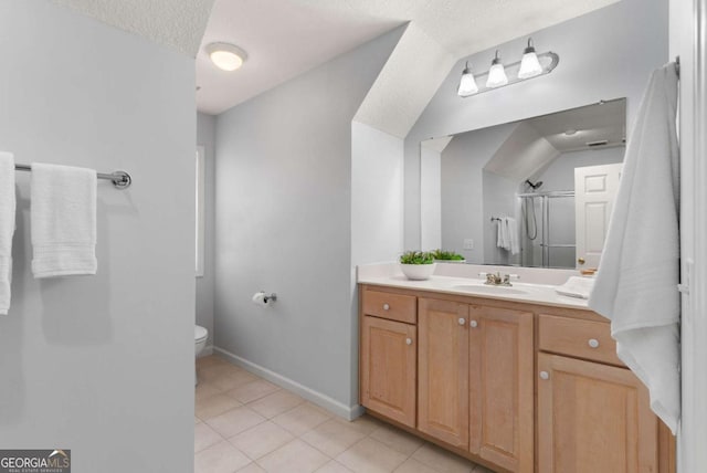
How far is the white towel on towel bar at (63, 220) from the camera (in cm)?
96.4
